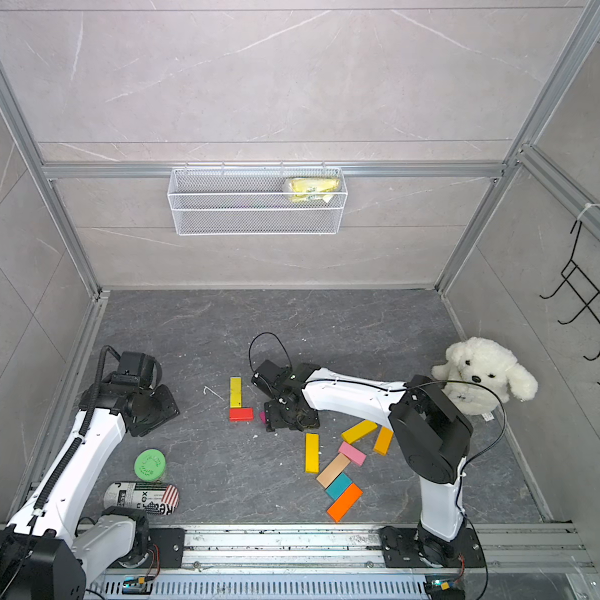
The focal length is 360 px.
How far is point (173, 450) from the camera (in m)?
0.887
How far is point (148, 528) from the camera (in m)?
0.698
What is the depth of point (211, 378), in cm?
101.5
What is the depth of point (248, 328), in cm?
112.9
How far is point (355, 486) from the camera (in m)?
0.820
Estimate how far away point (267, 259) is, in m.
1.182
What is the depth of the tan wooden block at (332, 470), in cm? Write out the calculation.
Opposite edges: (320, 484), (345, 455)
True size ≈ 9.1 cm
Apparent size = √((345 - 320)² + (484 - 455)²) = 38 px
Depth = focal length × true size / apparent size = 360 × 9.1 / 38 = 86.2 cm
